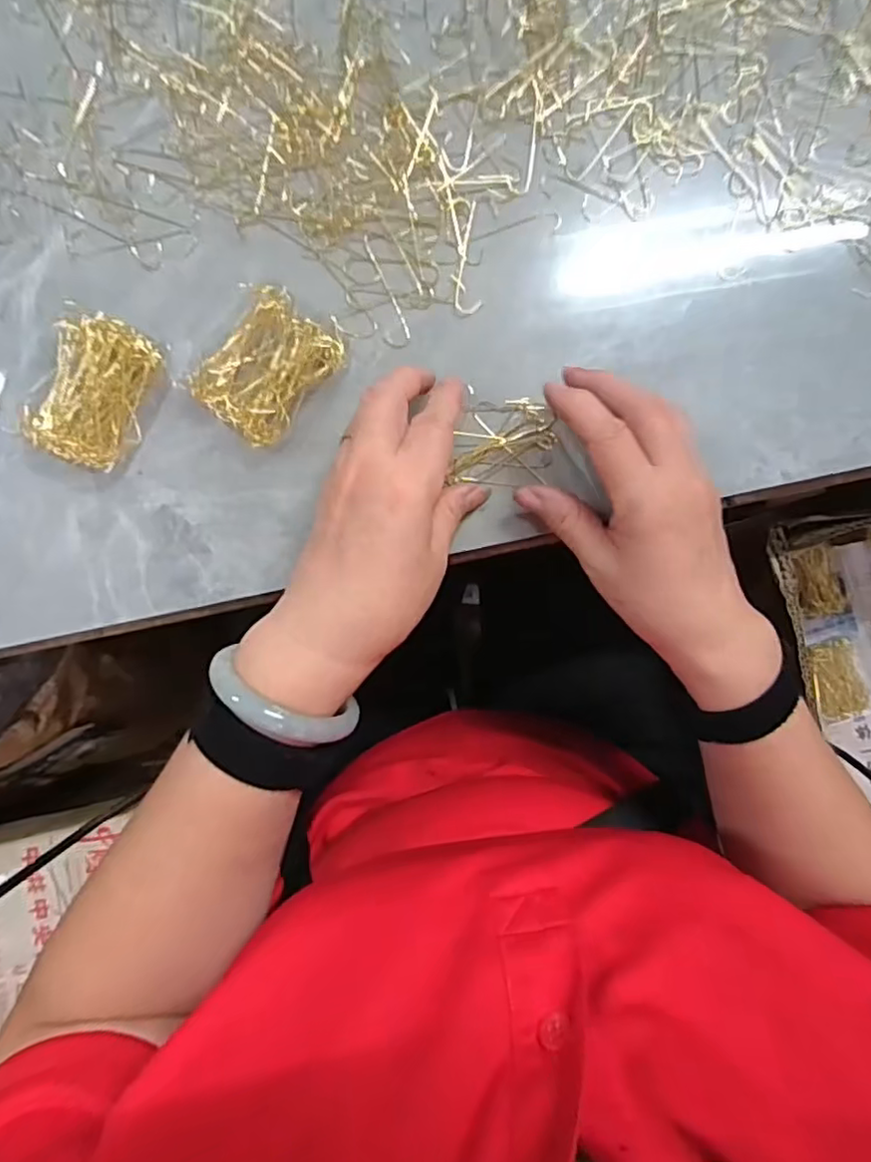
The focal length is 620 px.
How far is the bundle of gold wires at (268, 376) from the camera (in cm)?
31.5
